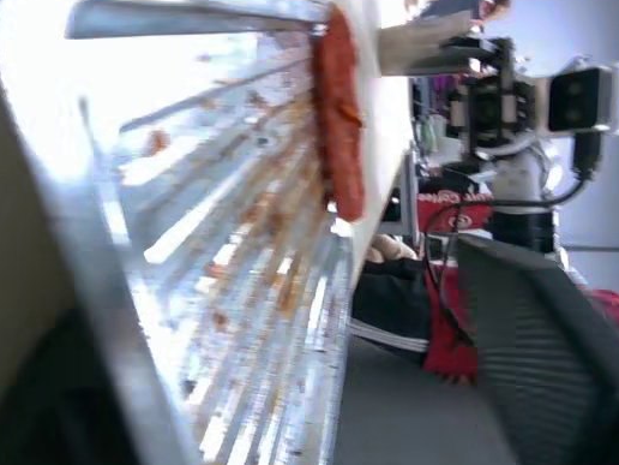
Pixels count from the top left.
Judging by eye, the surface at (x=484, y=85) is 37.9 cm from the camera.
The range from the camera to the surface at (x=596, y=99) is 32.2 cm.
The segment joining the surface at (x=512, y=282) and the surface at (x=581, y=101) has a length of 31.3 cm.
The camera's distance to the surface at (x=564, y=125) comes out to 34.2 cm.
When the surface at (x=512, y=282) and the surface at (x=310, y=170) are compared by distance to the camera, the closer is the surface at (x=512, y=282).
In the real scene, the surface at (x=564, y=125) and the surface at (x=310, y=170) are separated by 23.9 cm, point to point.
